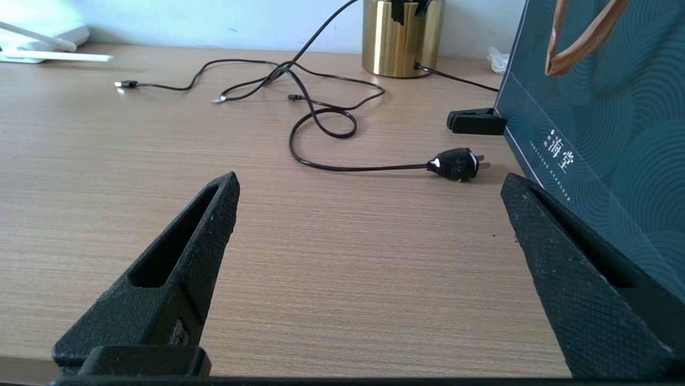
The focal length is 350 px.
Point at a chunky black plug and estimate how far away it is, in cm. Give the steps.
Location: (455, 164)
Endpoints: (458, 148), (458, 180)
Size in pixels = 180 - 148 = 32 px
Physical size ≈ 2.8 cm
Depth = focal length * physical size / size in pixels = 350 * 2.8 / 32 = 30.6 cm
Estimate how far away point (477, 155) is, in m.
0.347
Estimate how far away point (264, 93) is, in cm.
45.8
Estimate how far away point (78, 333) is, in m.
0.062
